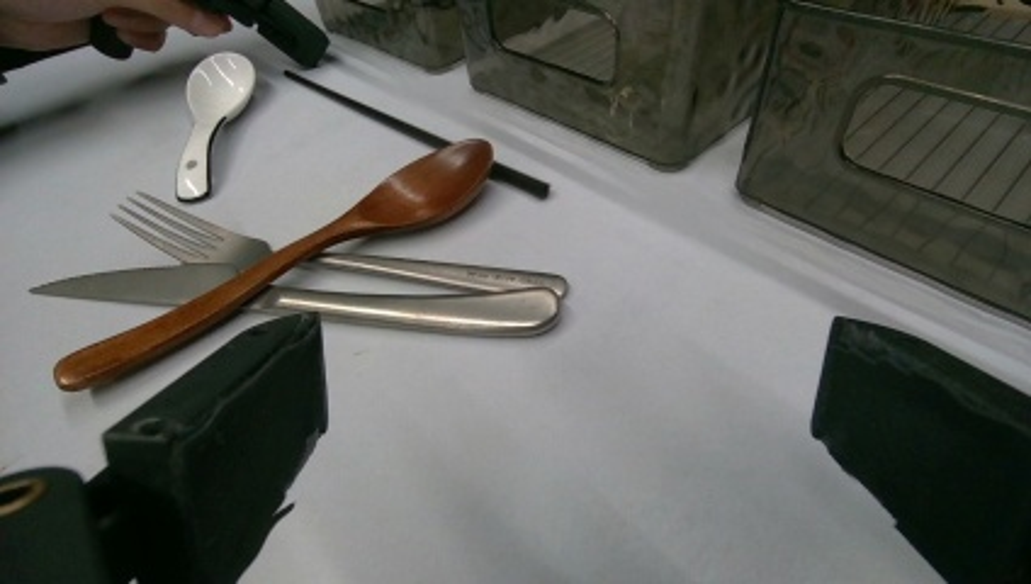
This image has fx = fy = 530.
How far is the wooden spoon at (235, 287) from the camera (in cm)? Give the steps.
Physical size ≈ 17.8 cm
Endpoints: (53, 379), (493, 159)
Size in pixels = √((493 - 53)² + (379 - 159)²) = 492 px
Distance from the camera = focal length · physical size / size in pixels = 530 · 17.8 / 492 = 19.2 cm
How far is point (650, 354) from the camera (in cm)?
17.2
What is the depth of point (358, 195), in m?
0.252
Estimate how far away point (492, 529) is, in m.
0.140
